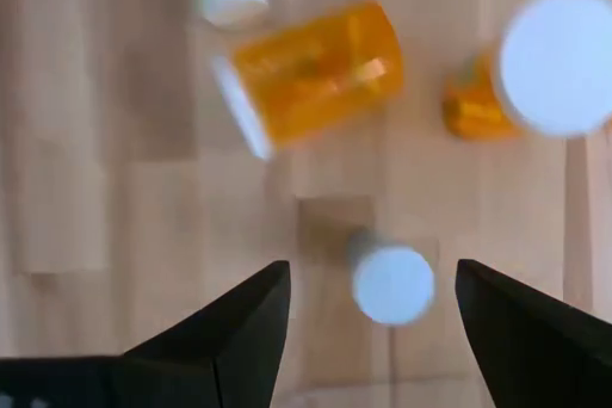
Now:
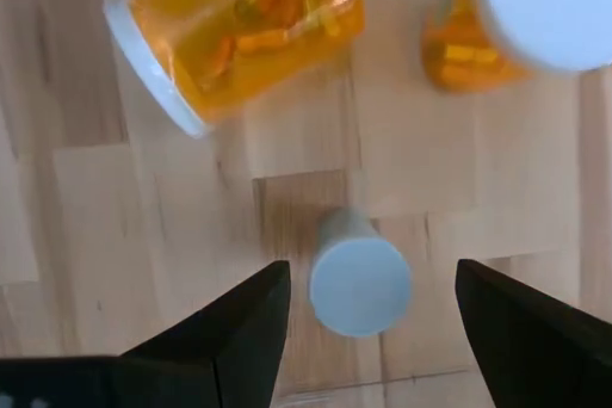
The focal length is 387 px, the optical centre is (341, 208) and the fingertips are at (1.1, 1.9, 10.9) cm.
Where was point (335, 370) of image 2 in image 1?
[351, 368]
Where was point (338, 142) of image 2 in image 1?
[368, 174]
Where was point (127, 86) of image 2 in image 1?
[202, 118]
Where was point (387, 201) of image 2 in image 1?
[405, 223]
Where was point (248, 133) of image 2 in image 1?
[294, 162]
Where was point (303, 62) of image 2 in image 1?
[348, 111]
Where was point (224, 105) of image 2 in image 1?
[287, 136]
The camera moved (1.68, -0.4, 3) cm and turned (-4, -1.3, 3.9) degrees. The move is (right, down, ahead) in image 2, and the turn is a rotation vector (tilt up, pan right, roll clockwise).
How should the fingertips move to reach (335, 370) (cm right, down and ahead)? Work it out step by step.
Same point in image 1: (351, 368)
Lens distortion: small
Corrected for the turn = (351, 368) rotated by (4, 1.3, -3.9) degrees = (369, 336)
Parallax in x = 369 − 335 = 34 px
Pixels from centre = 369 − 341 = 28 px
Depth = (focal length × move right − pixels from centre × move ahead) ÷ parallax = (387 × 1.68 − 28 × 3) ÷ 34 = (650.16 − 84) ÷ 34 = 566.16 ÷ 34 = 16.7 cm
Right of the camera = (x − centre x) × depth ÷ focal length = (335 − 341) × 16.7 ÷ 387 = -0.3 cm
Down from the camera = (y − centre y) × depth ÷ focal length = (370 − 208) × 16.7 ÷ 387 = 7.0 cm
From the fingertips = (right, down, depth) − fingertips = (-0.3, 7.0, 16.7) − (1.1, 1.9, 10.9) = (-1.4, 5.1, 5.8) cm
Would the fingertips close on that exact spot? no
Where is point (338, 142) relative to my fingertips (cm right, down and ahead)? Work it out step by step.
Same point in image 1: (368, 174)
Lens distortion: small
Corrected for the turn = (368, 174) rotated by (4, 1.3, -3.9) degrees = (374, 144)
Parallax in x = 374 − 338 = 36 px
Pixels from centre = 374 − 341 = 33 px
Depth = (focal length × move right − pixels from centre × move ahead) ÷ parallax = (387 × 1.68 − 33 × 3) ÷ 36 = (650.16 − 99) ÷ 36 = 551.16 ÷ 36 = 15.3 cm
Right of the camera = (x − centre x) × depth ÷ focal length = (338 − 341) × 15.3 ÷ 387 = -0.1 cm
Down from the camera = (y − centre y) × depth ÷ focal length = (142 − 208) × 15.3 ÷ 387 = -2.6 cm
From the fingertips = (right, down, depth) − fingertips = (-0.1, -2.6, 15.3) − (1.1, 1.9, 10.9) = (-1.2, -4.5, 4.4) cm
Would the fingertips close on that exact spot? no
